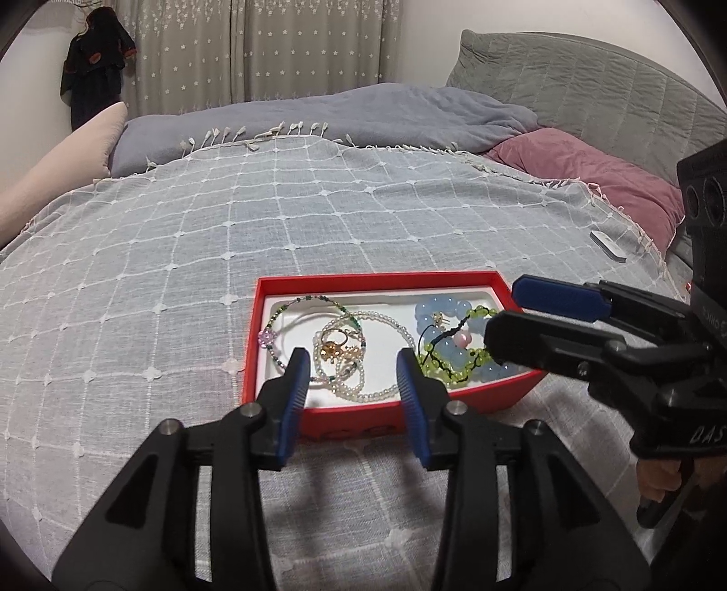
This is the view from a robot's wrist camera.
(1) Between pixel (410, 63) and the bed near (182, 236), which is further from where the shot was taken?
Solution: pixel (410, 63)
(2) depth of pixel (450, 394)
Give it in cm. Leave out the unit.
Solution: 12.3
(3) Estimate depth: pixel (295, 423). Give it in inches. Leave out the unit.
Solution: 3.1
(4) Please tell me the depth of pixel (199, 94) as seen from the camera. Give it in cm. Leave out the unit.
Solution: 148.8
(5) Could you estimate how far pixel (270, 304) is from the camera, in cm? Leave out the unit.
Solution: 17.7
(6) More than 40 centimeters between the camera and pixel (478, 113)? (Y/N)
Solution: Y
